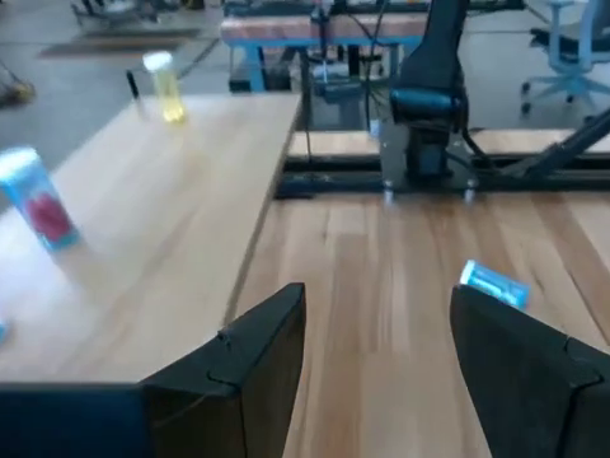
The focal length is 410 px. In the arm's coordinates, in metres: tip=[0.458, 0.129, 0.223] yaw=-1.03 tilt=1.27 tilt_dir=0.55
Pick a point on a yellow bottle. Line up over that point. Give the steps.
Yellow bottle: at (158, 61)
Where the gripper would land: below the picture
Gap right in the picture ≈ -0.192 m
Gap up in the picture ≈ 0.335 m
Picture right, in the arm's axes = (cos(yaw), sin(yaw)) = (cos(-1.03), sin(-1.03)) = (0.515, -0.857)
Picture up, in the arm's axes = (-sin(yaw), cos(yaw)) = (0.857, 0.515)
Move = gap right × picture right + gap up × picture up = -0.192 × (0.515, -0.857) + 0.335 × (0.857, 0.515) = (0.188, 0.337) m
Target = tip + move = (0.458, 0.129) + (0.188, 0.337) = (0.646, 0.466) m
Distance to move = √(0.188² + 0.337²) = 0.386 m
Already lined up (within 0.02 m)? 0.386 ≥ 0.02, so no
